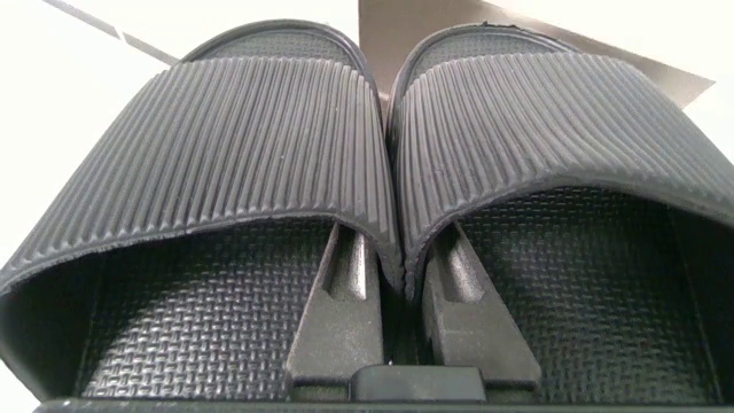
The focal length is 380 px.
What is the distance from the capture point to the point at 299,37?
12.9cm

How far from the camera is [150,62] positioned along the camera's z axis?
112.5cm

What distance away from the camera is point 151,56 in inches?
43.52

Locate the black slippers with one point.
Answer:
[264, 137]

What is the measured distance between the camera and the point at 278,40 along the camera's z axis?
127 mm
